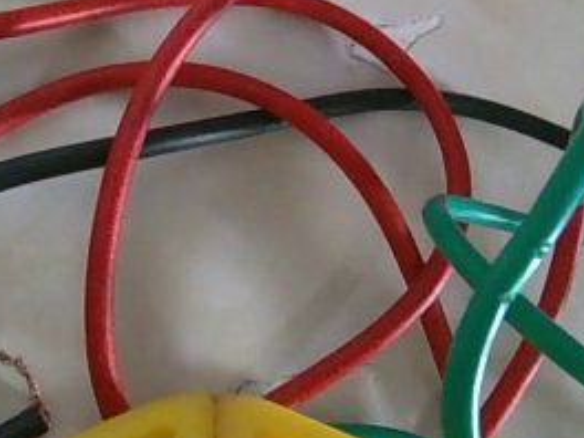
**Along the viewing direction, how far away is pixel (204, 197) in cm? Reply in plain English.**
11.1 cm or so.

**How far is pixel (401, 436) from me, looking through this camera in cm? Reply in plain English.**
I'd say 11.3 cm.

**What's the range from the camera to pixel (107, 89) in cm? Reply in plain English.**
Its depth is about 10.4 cm.

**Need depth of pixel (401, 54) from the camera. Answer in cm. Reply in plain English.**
I'd say 12.0 cm.

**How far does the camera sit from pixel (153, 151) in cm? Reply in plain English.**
It's roughly 10.6 cm from the lens.

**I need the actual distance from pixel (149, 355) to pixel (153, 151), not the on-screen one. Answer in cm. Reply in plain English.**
Just about 2.4 cm.

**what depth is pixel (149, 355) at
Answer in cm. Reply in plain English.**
Around 10.5 cm.

